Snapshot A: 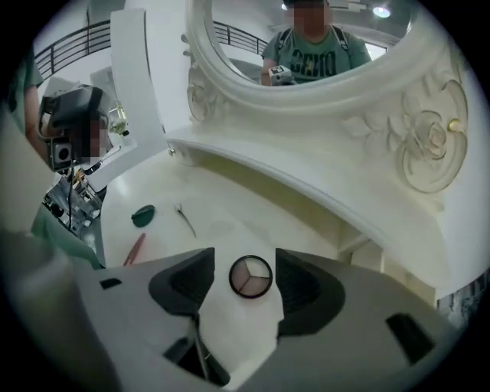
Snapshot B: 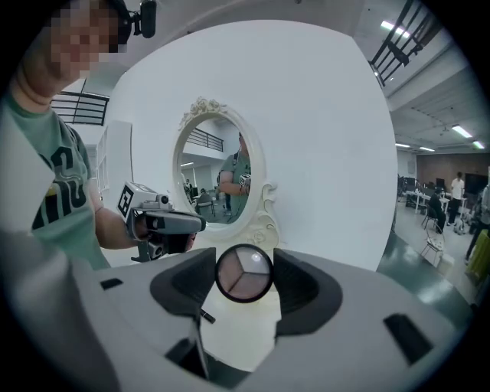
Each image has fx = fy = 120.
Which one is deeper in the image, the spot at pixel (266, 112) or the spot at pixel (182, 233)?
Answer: Probably the spot at pixel (266, 112).
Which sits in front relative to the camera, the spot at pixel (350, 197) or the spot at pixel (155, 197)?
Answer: That would be the spot at pixel (155, 197).
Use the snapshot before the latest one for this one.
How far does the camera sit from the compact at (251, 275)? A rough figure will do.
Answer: The camera is 12 centimeters from the compact at (251, 275).
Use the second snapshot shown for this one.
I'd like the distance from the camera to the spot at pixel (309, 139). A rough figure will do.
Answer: Depth: 37 centimeters.
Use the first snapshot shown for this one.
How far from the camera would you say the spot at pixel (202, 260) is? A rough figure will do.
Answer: Somewhere near 7 centimeters.
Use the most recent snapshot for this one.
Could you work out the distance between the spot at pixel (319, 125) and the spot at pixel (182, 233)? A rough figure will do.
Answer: Roughly 53 centimeters.
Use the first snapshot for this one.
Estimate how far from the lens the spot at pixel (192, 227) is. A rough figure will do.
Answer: I'd estimate 18 centimeters.
